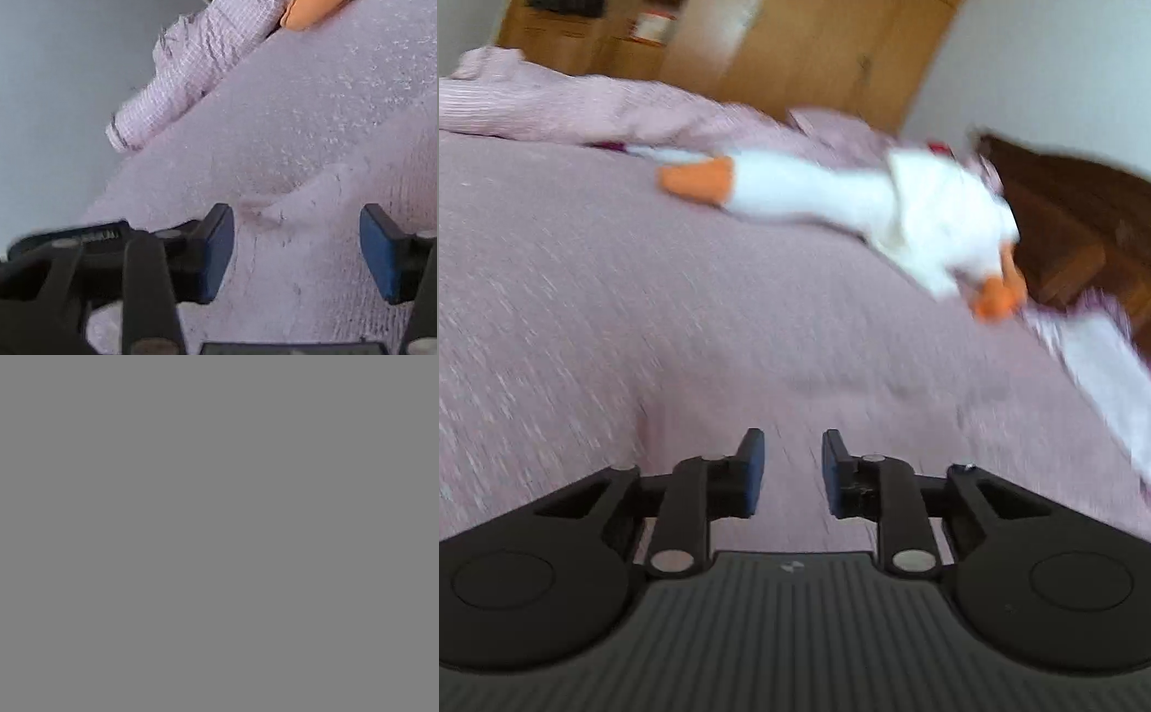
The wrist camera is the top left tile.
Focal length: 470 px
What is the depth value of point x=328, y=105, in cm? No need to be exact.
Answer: 46
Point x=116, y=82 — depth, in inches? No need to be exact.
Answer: 112
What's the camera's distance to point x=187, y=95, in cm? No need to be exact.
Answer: 106
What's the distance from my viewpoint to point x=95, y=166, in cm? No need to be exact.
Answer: 255
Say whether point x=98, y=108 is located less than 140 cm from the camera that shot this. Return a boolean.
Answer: false
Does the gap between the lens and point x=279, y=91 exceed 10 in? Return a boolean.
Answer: true
